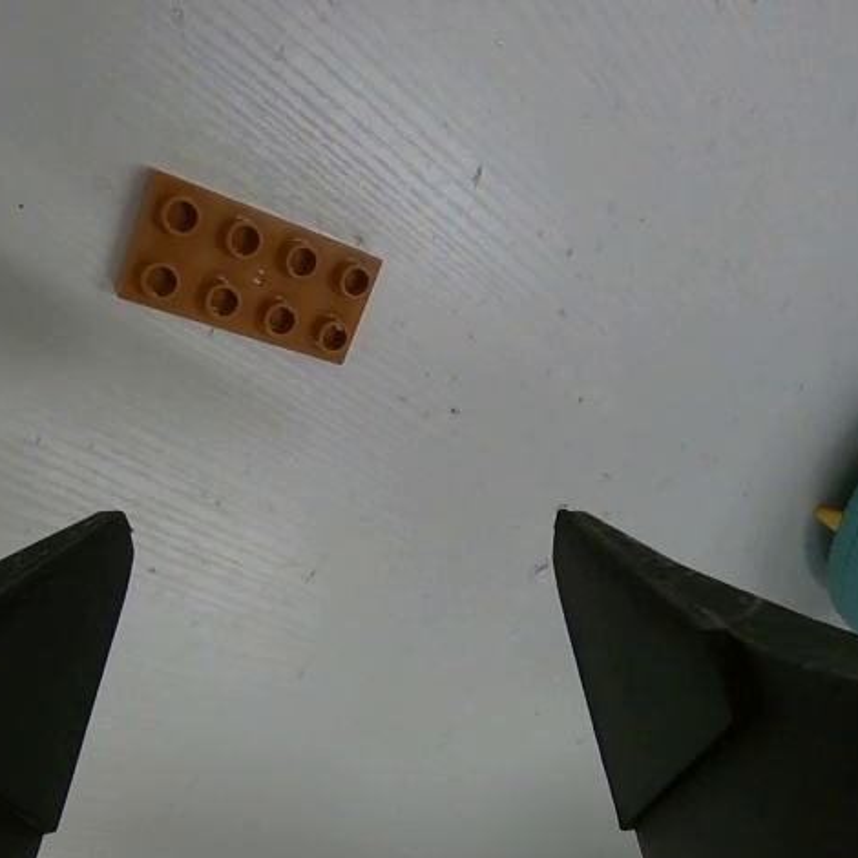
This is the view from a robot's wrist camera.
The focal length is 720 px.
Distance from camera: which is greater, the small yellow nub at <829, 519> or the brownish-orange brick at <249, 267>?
My answer is the small yellow nub.
